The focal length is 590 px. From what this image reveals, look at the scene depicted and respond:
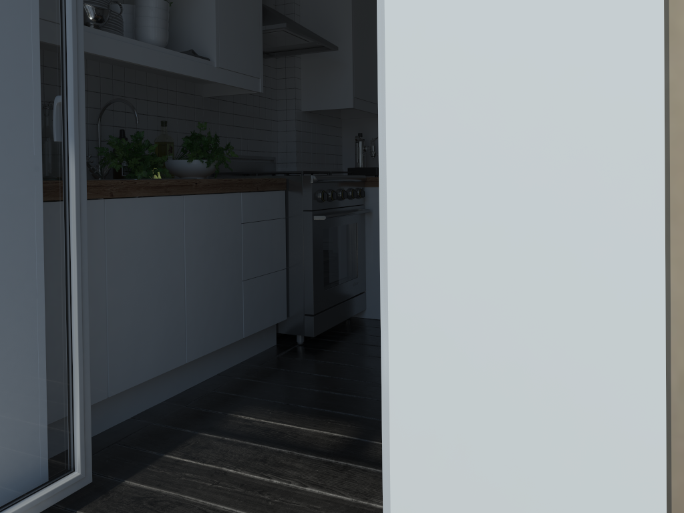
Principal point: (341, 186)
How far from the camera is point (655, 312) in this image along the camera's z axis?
37cm

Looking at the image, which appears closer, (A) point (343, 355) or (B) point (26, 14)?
(A) point (343, 355)

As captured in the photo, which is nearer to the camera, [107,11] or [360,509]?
[360,509]

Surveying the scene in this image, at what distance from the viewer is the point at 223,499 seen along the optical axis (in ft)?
5.27

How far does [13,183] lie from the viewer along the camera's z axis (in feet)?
35.4

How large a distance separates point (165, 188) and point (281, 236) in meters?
0.90

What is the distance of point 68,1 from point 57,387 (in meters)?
9.74

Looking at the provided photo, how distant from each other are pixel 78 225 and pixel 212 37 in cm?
143

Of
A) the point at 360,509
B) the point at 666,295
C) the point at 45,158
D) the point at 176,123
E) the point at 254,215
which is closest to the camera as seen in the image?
the point at 666,295

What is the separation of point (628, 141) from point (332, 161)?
159 inches

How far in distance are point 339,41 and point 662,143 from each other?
3612 millimetres

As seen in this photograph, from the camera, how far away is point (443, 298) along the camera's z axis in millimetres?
432

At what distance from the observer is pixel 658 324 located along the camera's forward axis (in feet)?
1.22

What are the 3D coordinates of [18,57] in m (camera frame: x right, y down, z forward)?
(-6.02, -2.40, 10.94)

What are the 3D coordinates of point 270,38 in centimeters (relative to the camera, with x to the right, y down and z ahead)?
(-41, -85, 340)

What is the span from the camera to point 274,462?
5.95 feet

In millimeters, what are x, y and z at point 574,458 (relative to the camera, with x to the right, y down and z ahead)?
(156, 183, 396)

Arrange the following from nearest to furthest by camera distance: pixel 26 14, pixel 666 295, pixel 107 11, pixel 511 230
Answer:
pixel 666 295 < pixel 511 230 < pixel 107 11 < pixel 26 14

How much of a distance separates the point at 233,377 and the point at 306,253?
722 millimetres

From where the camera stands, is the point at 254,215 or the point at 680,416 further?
the point at 254,215

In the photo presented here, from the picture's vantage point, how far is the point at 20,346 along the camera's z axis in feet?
33.4

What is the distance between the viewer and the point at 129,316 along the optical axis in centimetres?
208

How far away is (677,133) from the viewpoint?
0.94 feet
